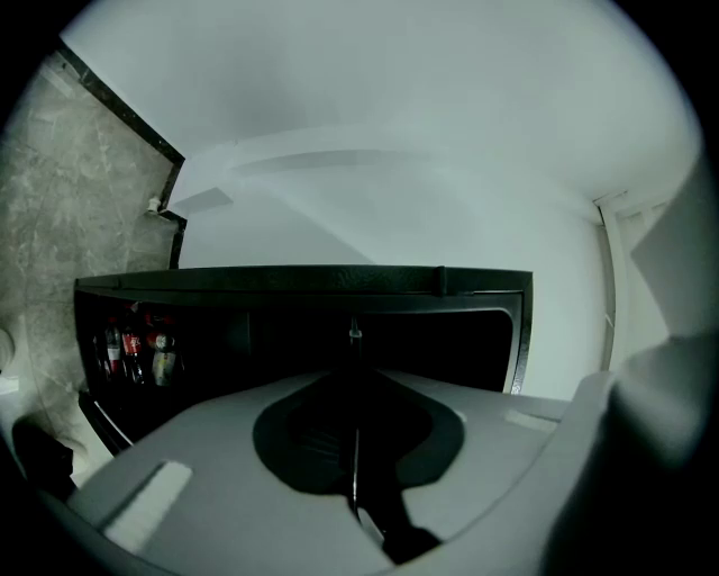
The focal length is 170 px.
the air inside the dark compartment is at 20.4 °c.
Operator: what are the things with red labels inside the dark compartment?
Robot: drink bottles
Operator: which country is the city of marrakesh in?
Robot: marrakesh is in morocco.
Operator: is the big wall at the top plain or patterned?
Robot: plain
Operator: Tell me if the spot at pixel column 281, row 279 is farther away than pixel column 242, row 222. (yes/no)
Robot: no
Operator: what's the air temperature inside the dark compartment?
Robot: it's 20.4 °c in there.
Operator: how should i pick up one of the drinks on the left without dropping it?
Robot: grip it firmly around the middle
